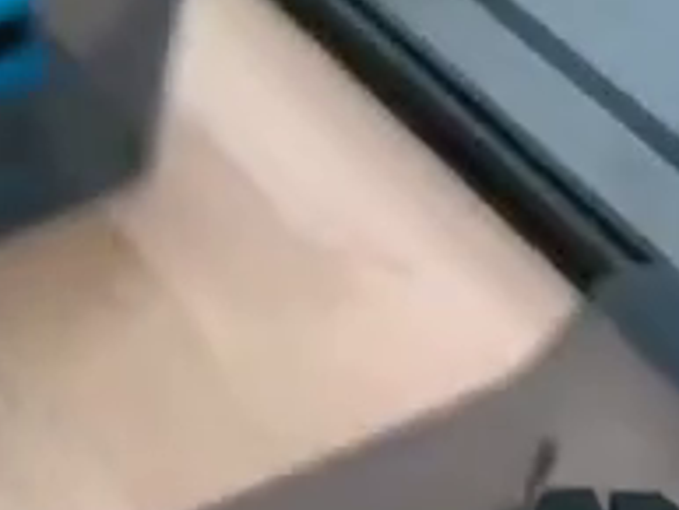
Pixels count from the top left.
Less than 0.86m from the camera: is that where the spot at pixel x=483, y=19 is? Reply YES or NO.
NO
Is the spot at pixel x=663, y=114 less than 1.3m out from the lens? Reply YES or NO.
NO
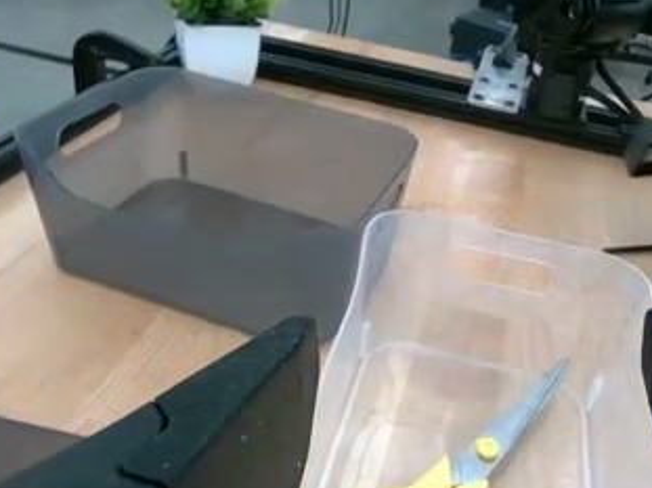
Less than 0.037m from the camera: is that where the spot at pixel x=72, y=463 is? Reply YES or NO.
NO
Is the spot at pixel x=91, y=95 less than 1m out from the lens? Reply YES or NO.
YES
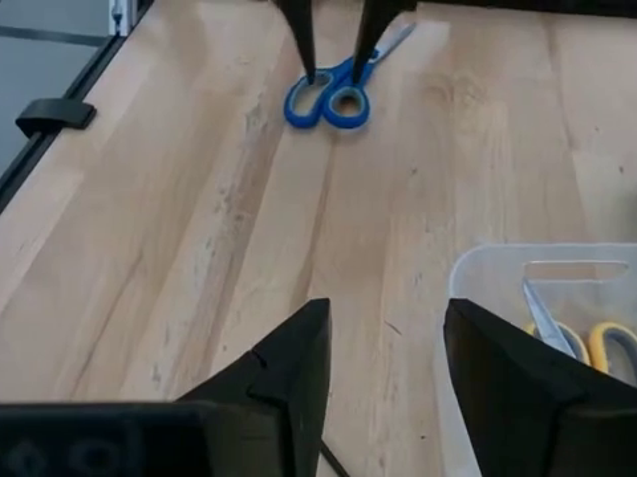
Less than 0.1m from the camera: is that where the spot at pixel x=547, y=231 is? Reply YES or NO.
NO
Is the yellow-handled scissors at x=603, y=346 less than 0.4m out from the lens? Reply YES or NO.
YES
